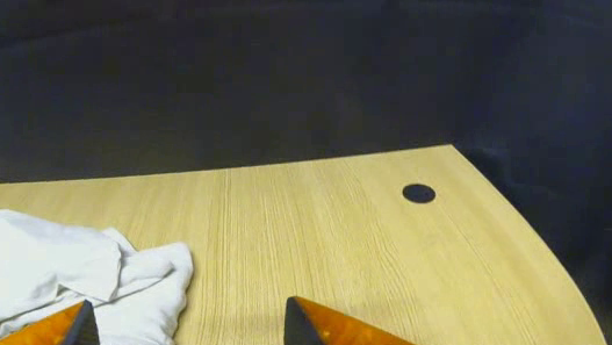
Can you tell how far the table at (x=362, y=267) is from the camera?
42.7 centimetres
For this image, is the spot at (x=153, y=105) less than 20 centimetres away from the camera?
no
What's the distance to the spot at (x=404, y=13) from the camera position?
50.1 centimetres
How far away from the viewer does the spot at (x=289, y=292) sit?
39.3 centimetres
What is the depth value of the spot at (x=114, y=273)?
36.4 centimetres
